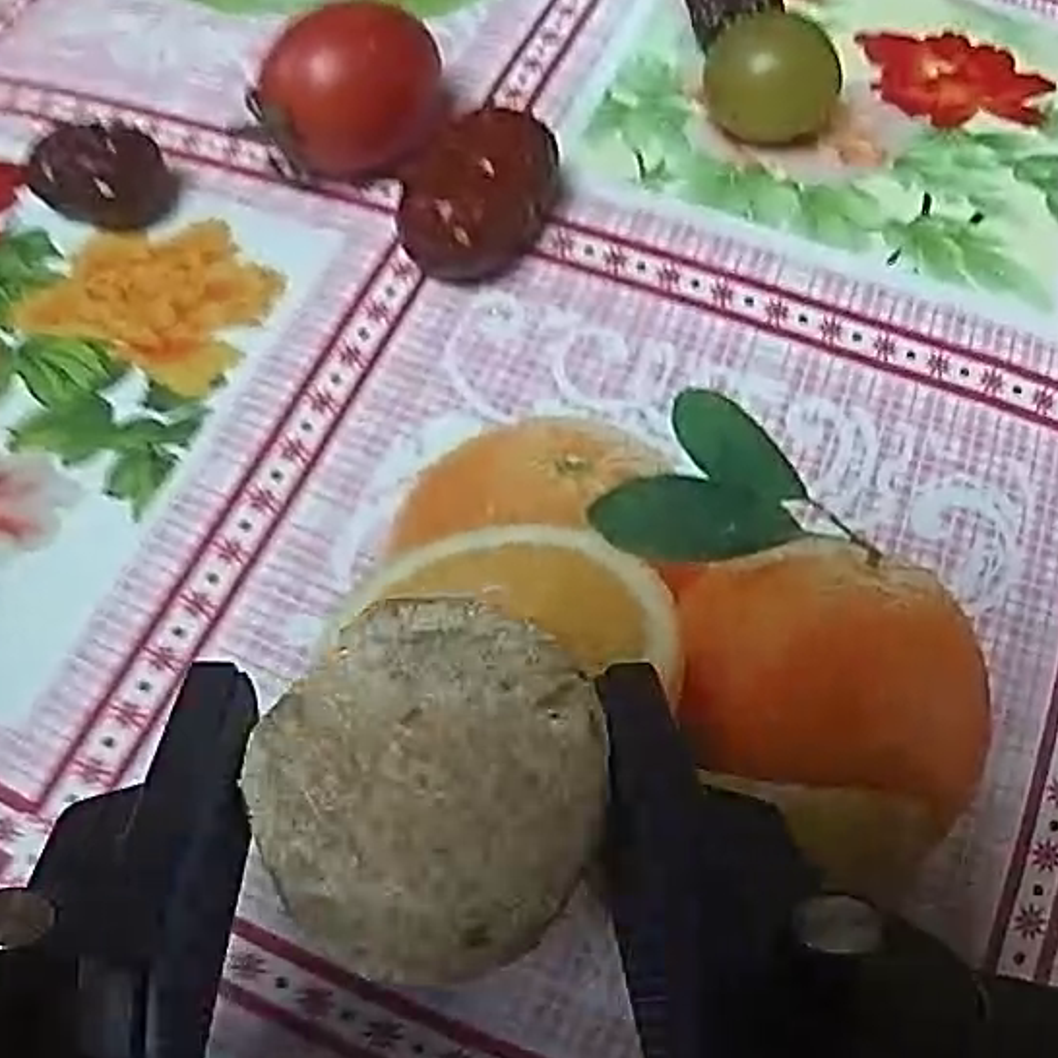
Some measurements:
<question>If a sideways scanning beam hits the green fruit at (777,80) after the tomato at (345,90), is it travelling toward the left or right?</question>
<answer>right</answer>
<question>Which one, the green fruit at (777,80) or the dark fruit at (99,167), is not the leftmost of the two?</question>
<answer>the green fruit</answer>
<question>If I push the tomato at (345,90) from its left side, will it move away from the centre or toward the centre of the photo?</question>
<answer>toward the centre</answer>
